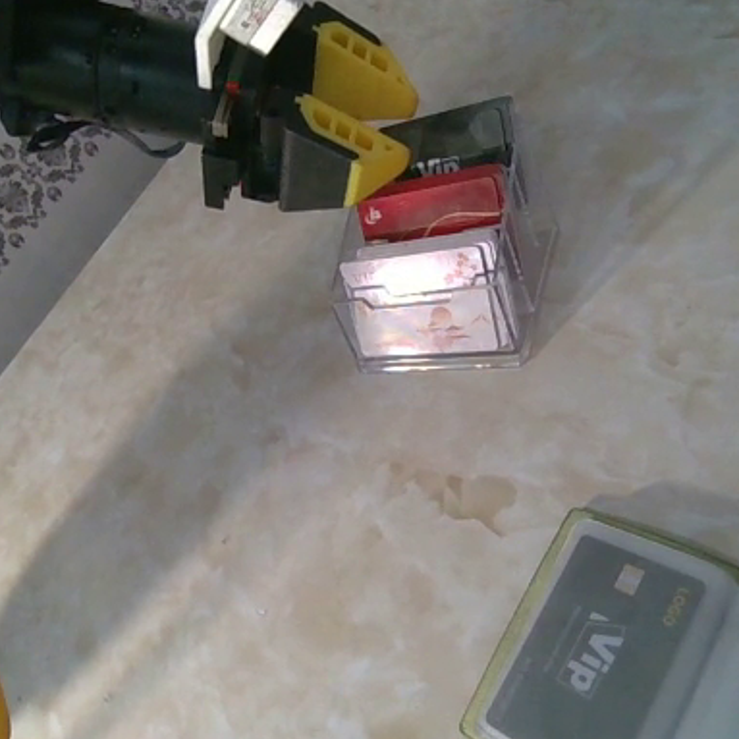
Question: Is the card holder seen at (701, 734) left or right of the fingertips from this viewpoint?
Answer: right

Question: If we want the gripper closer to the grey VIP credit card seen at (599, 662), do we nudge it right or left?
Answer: right

